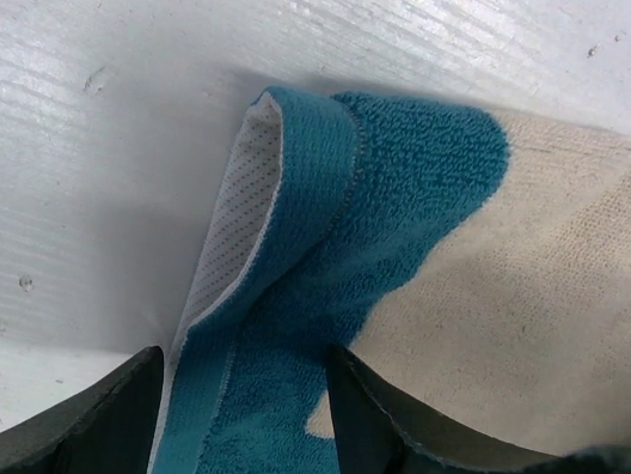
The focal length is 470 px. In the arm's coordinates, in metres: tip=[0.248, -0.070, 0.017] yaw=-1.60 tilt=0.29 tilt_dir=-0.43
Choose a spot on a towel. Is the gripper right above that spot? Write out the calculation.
Towel: at (459, 243)
Spot straight below the gripper: (246, 351)
Error right in the image ≈ 0.065 m
Error up in the image ≈ 0.034 m
Image right, in the arm's axes = (cos(yaw), sin(yaw)) = (cos(-1.60), sin(-1.60)) = (-0.029, -1.000)
Image up, in the arm's axes = (-sin(yaw), cos(yaw)) = (1.000, -0.029)
Move = error right × image right + error up × image up = 0.065 × (-0.029, -1.000) + 0.034 × (1.000, -0.029) = (0.032, -0.066) m
New position = tip + move = (0.248, -0.070) + (0.032, -0.066) = (0.280, -0.136) m
Distance to move = √(0.032² + (-0.066)²) = 0.073 m
Lined up (within 0.02 m)? 0.073 ≥ 0.02, so no
